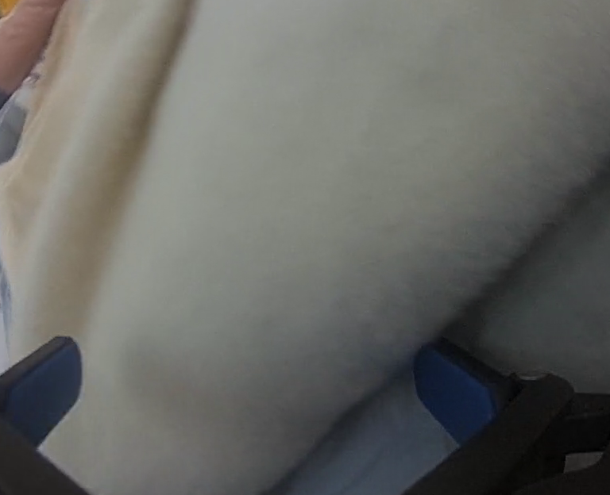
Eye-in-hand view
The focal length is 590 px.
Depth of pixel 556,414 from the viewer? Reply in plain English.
Pixel 556,414 sits about 82 millimeters away.
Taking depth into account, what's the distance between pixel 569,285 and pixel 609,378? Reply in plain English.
Estimated: 24 millimeters.
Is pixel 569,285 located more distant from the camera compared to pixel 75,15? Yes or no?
no
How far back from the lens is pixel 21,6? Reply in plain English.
It's roughly 679 millimeters from the lens.
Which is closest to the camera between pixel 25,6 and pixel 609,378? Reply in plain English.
Pixel 609,378.
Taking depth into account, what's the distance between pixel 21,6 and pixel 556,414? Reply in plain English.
~807 millimeters
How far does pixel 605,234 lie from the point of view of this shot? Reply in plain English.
About 120 millimeters.
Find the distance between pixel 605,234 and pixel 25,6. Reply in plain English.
About 780 millimeters apart.
